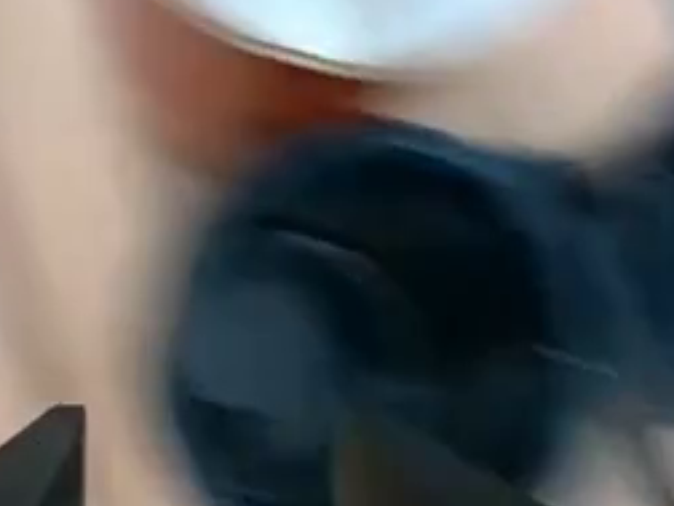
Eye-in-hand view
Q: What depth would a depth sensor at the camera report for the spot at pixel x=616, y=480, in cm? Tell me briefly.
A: Around 46.0 centimetres.
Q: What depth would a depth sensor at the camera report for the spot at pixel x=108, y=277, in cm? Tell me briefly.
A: Around 40.1 centimetres.
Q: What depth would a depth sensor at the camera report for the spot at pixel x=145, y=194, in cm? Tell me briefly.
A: Around 41.4 centimetres.
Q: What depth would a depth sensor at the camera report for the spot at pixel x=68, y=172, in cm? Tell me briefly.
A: Around 40.4 centimetres.
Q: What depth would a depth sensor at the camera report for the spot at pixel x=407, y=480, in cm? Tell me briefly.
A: Around 8.8 centimetres.
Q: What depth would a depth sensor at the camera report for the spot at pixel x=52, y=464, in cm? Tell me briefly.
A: Around 8.1 centimetres.
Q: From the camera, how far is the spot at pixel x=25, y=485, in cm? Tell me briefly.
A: I'd estimate 7.5 centimetres.
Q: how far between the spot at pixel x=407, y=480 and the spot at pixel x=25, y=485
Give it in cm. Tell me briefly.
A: 3.7 centimetres
